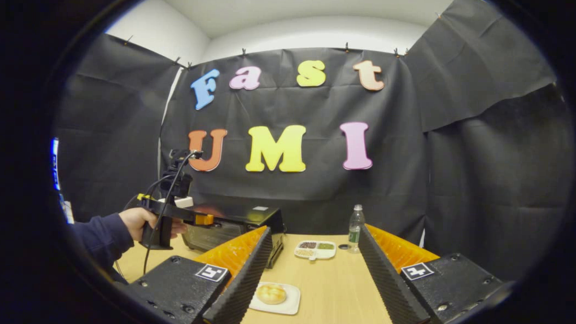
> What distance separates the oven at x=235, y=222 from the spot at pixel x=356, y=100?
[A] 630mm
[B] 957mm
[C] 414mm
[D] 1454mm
[B] 957mm
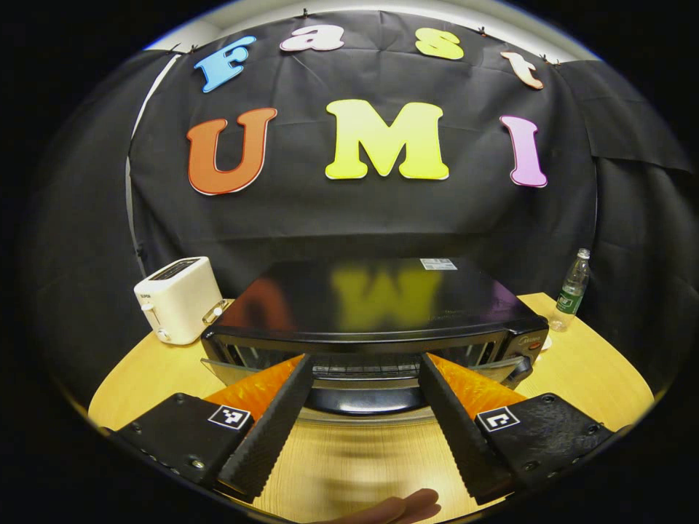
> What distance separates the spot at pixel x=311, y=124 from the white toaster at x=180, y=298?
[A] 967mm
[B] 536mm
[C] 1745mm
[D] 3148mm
[B] 536mm
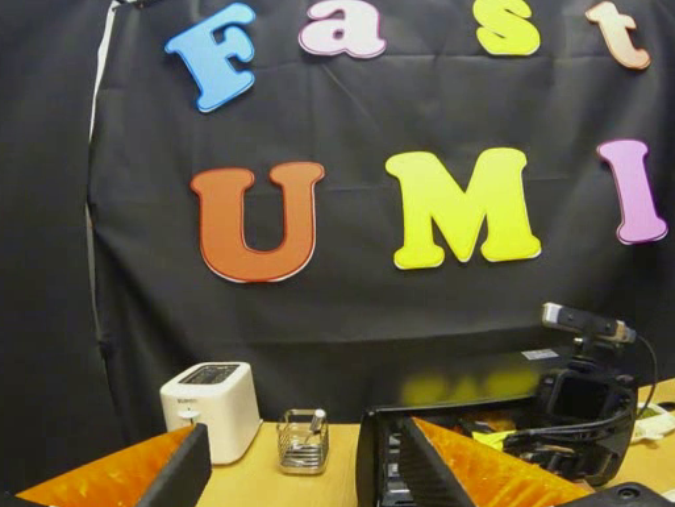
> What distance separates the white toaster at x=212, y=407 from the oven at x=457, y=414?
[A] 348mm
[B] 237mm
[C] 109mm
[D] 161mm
[A] 348mm
